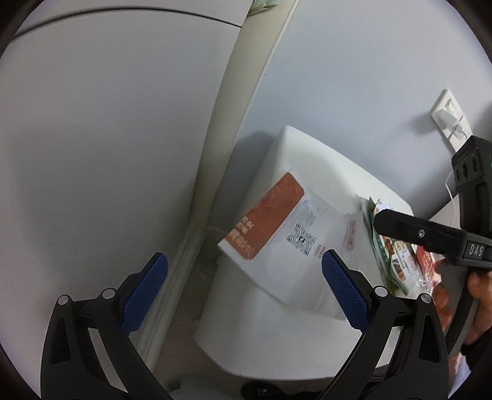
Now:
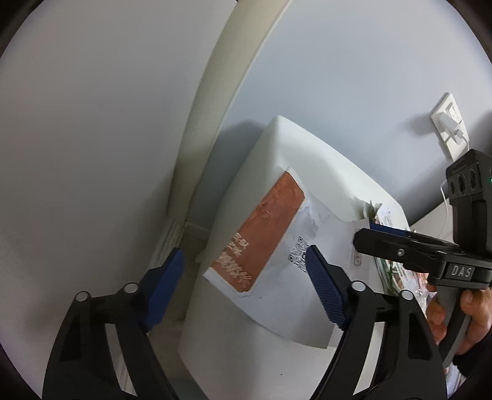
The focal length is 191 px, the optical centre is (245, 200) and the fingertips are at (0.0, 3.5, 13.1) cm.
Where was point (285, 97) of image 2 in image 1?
[292, 108]
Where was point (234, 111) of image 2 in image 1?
[247, 123]
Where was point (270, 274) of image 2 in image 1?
[270, 249]
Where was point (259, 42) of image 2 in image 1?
[266, 58]
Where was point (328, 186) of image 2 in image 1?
[328, 184]
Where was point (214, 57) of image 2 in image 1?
[228, 75]
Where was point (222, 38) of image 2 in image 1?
[233, 58]
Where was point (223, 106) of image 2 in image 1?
[238, 117]
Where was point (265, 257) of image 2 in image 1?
[267, 236]
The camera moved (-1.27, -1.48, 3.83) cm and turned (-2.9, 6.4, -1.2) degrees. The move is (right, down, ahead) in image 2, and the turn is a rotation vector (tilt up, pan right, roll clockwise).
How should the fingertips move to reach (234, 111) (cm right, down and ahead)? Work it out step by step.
Same point in image 1: (247, 123)
Lens distortion: small
With the camera's turn undone = (247, 123) rotated by (2.9, -6.4, 1.2) degrees = (227, 111)
Parallax in x = 227 - 234 = -7 px, too small to triangulate
Depth by eye ≈ 30.8 cm
Right of the camera ≈ -2.0 cm
Down from the camera ≈ -15.5 cm
From the fingertips = (right, down, depth) - fingertips = (-2.0, -15.5, 30.8) - (0.0, 3.5, 13.1) = (-2.0, -19.0, 17.7) cm
Between the fingers? no
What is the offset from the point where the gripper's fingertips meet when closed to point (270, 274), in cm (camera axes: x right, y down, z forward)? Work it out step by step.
Same point in image 1: (270, 249)
Lens distortion: too large to triangulate
Depth by eye ≈ 11.1 cm
Right of the camera ≈ 1.5 cm
Down from the camera ≈ 4.6 cm
From the fingertips = (right, down, depth) - fingertips = (1.5, 4.6, 11.1) - (0.0, 3.5, 13.1) = (1.5, 1.1, -2.0) cm
Between the fingers? yes
